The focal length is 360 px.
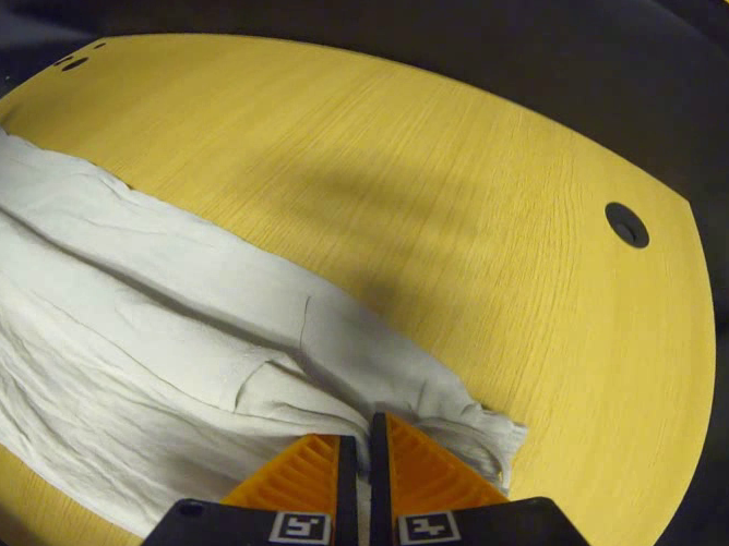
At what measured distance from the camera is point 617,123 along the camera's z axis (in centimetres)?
26.3

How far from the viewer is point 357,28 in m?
0.28

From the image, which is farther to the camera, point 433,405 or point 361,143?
point 361,143

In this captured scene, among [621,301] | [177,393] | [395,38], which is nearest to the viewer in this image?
[177,393]

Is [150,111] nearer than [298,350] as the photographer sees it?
No

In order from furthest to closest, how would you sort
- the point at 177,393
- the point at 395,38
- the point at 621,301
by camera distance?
the point at 395,38 → the point at 621,301 → the point at 177,393

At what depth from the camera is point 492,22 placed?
0.22 metres

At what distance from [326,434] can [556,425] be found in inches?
4.74

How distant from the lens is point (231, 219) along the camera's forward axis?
187 mm

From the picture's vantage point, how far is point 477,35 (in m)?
0.24

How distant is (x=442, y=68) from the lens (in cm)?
29.9

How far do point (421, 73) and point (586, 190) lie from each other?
8.41 inches

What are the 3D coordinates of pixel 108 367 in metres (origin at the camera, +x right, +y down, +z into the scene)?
(-0.131, 0.056, 0.137)

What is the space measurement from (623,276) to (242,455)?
0.908ft

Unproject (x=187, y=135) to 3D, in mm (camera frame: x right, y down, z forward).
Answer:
(-133, -117, 219)

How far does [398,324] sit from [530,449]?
10.4 centimetres

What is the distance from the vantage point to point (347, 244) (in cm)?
18.7

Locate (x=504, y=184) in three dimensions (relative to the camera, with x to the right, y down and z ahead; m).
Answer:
(0.104, -0.074, 0.236)

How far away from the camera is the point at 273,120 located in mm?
238

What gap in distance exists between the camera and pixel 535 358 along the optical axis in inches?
6.56

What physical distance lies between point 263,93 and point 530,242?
10.07 inches

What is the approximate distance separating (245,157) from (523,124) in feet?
0.86

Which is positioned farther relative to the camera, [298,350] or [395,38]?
[395,38]
